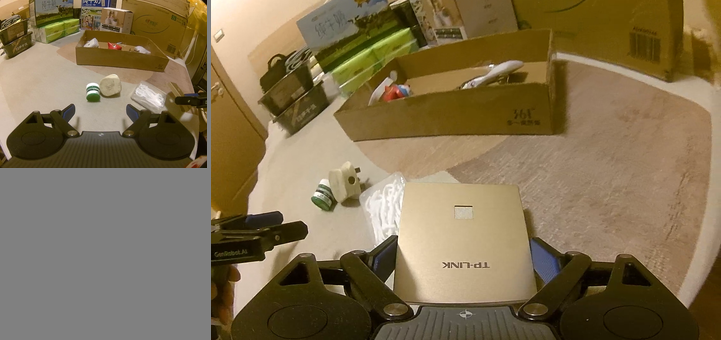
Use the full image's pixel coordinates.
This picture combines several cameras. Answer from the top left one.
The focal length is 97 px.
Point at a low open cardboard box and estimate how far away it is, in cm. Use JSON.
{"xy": [120, 59], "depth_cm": 29.6}
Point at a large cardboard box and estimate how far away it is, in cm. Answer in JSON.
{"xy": [159, 24], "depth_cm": 38.8}
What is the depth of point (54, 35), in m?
0.44
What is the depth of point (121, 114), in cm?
20.1
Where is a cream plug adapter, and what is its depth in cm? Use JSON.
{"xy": [110, 85], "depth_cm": 21.7}
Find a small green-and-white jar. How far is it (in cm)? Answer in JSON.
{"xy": [92, 92], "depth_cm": 20.3}
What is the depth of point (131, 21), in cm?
45.0
